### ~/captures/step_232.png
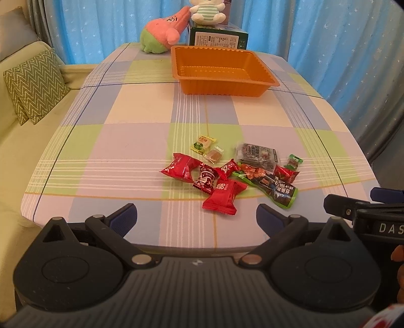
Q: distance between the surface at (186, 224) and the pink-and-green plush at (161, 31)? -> 634 millimeters
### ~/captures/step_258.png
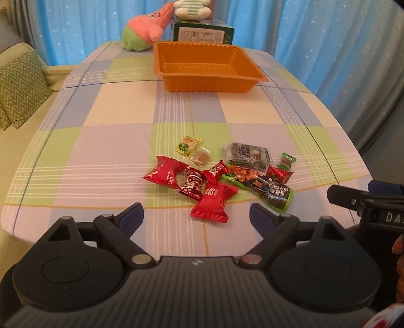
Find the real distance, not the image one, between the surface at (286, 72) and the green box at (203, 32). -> 359 millimeters
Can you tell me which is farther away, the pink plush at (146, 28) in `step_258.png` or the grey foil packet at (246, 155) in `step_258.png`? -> the pink plush
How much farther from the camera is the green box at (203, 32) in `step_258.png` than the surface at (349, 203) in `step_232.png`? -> 391 millimeters
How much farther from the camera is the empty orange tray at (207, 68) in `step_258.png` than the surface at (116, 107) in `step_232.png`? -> 112 millimeters
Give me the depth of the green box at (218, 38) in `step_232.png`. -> 537 millimeters
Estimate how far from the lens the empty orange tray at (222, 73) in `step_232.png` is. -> 530 millimeters
